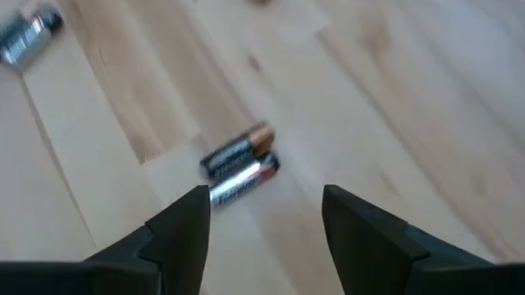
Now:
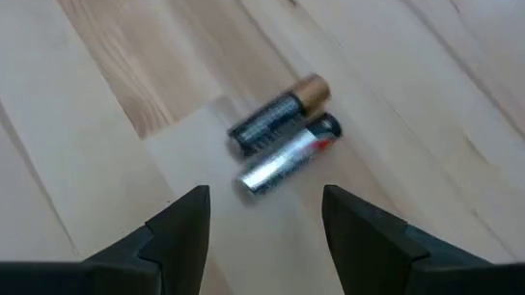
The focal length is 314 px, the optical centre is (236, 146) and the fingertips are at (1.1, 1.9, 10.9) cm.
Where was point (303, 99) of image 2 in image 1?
[253, 141]
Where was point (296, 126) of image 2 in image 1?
[247, 159]
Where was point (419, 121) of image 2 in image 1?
[342, 159]
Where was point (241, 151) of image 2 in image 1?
[208, 175]
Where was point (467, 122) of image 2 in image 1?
[382, 161]
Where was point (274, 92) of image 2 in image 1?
[235, 133]
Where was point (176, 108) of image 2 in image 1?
[166, 142]
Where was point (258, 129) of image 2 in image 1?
[219, 160]
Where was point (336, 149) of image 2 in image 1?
[278, 177]
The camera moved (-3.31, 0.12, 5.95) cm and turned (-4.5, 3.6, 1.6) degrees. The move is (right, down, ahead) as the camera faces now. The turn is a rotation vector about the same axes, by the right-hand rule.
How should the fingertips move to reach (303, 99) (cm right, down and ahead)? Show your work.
Same point in image 1: (253, 141)
Lens distortion: small
Without the rotation = (253, 141) rotated by (4.5, -3.6, -1.6) degrees = (233, 116)
Disparity in x = 233 - 303 = -70 px
Pixels from centre = 233 - 236 = -3 px
Depth = (focal length * move right - pixels from centre * move ahead) / disparity = (314 * (-3.31) - (-3) * 5.95) / (-70) = (-1039.34 - (-17.85)) / (-70) = -1021.49 / (-70) = 14.6 cm
Right of the camera = (x - centre x) * depth / focal length = (303 - 236) * 14.6 / 314 = 3.1 cm
Down from the camera = (y - centre y) * depth / focal length = (99 - 146) * 14.6 / 314 = -2.2 cm
Offset = (right, down, depth) - fingertips = (3.1, -2.2, 14.6) - (1.1, 1.9, 10.9) = (2.0, -4.1, 3.7) cm
Between the fingers? no
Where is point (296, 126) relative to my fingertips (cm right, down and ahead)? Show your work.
Same point in image 1: (247, 159)
Lens distortion: small
Without the rotation = (247, 159) rotated by (4.5, -3.6, -1.6) degrees = (227, 134)
Disparity in x = 227 - 296 = -69 px
Pixels from centre = 227 - 236 = -9 px
Depth = (focal length * move right - pixels from centre * move ahead) / disparity = (314 * (-3.31) - (-9) * 5.95) / (-69) = (-1039.34 - (-53.55)) / (-69) = -985.79 / (-69) = 14.3 cm
Right of the camera = (x - centre x) * depth / focal length = (296 - 236) * 14.3 / 314 = 2.7 cm
Down from the camera = (y - centre y) * depth / focal length = (126 - 146) * 14.3 / 314 = -0.9 cm
Offset = (right, down, depth) - fingertips = (2.7, -0.9, 14.3) - (1.1, 1.9, 10.9) = (1.6, -2.8, 3.4) cm
Between the fingers? no
